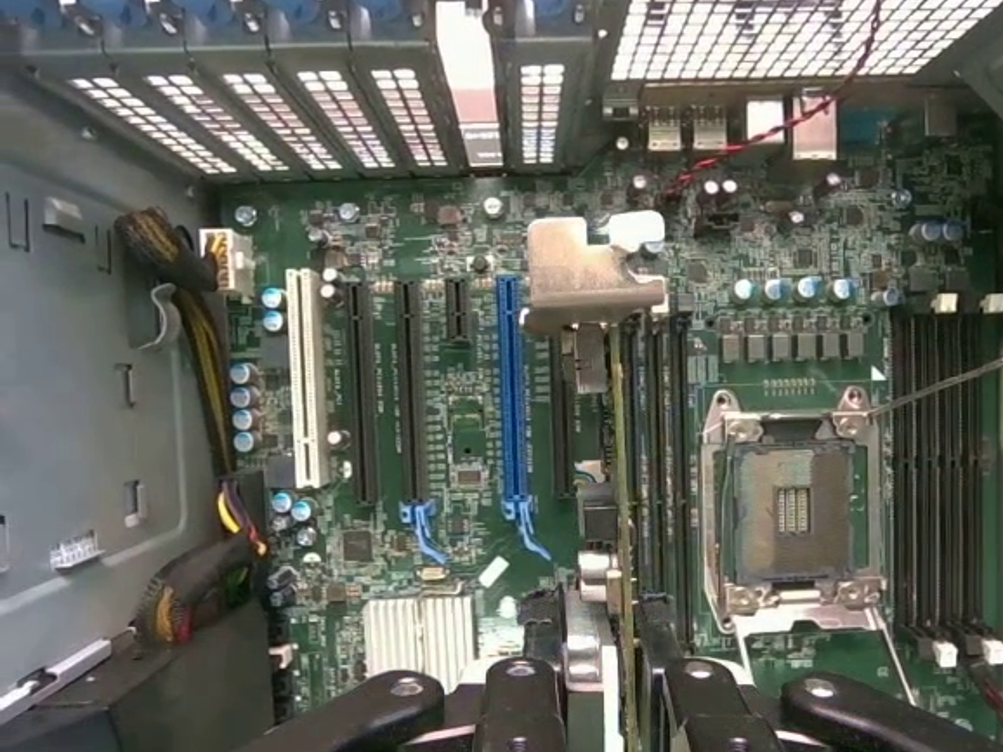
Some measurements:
Could you tell me whether the CPU socket would fit into a gap 13 centimetres wide?
=> yes
At what distance from the camera does the motherboard appear in centimeters? Tell me briefly.
=> Somewhere near 28.2 centimetres.
What is the distance between the camera and the CPU socket in centimeters? Tell me briefly.
=> Roughly 28.6 centimetres from the viewpoint.
